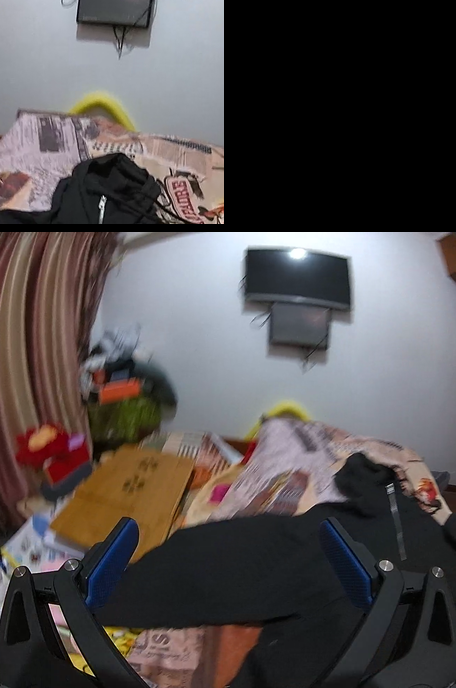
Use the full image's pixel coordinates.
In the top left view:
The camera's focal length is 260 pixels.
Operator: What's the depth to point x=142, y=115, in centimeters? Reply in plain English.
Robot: From the viewpoint of this photo, point x=142, y=115 is 150.5 cm away.
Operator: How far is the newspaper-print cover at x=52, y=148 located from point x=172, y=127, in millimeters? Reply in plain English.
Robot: As the crow flies, the newspaper-print cover at x=52, y=148 to point x=172, y=127 is 969 mm.
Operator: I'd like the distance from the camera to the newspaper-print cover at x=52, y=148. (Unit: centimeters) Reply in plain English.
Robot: The newspaper-print cover at x=52, y=148 lies at roughly 67.5 cm from the camera.
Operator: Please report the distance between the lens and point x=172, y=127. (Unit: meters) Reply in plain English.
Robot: The distance between the lens and point x=172, y=127 is 1.495 m.
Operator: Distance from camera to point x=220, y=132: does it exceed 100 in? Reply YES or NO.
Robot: NO
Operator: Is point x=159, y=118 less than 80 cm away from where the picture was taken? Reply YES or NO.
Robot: NO
